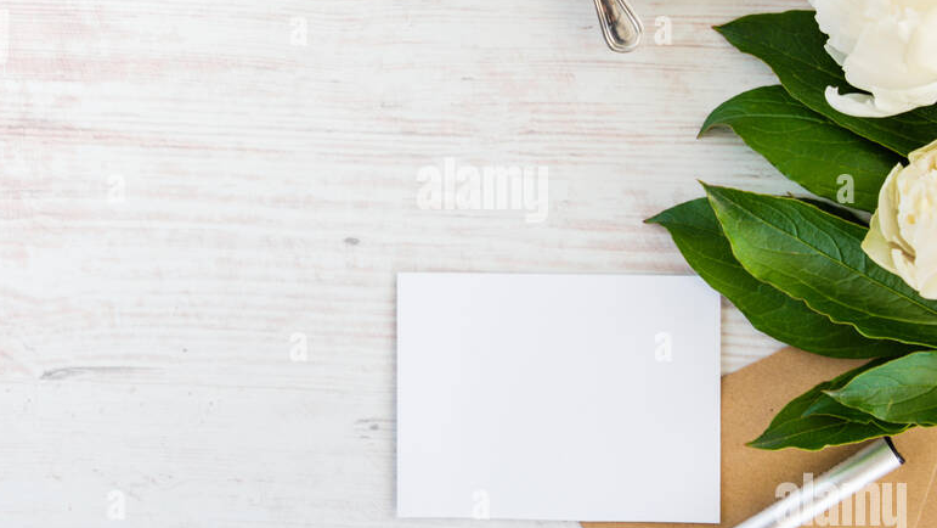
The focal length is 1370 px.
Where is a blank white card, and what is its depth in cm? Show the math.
Pixel: (557, 397)
Opposite edges: (396, 391), (715, 403)
Apparent size = sqrt((715 - 396)**2 + (403 - 391)**2) = 319 px
Actual size ~ 11.4 cm
Depth = focal length * actual size / apparent size = 1370 * 11.4 / 319 = 49.0 cm
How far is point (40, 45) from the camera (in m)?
0.50
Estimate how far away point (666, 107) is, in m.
0.49
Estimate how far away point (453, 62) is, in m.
0.49
